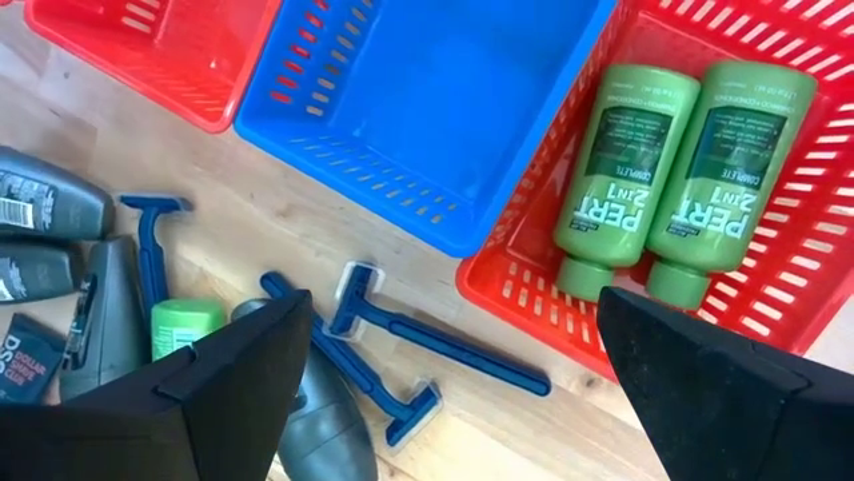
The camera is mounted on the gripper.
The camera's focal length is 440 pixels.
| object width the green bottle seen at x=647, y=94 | 1.3 in |
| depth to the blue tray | 8.4 in |
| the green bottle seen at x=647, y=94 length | 3.8 in |
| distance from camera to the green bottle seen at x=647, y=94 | 6.6 in |
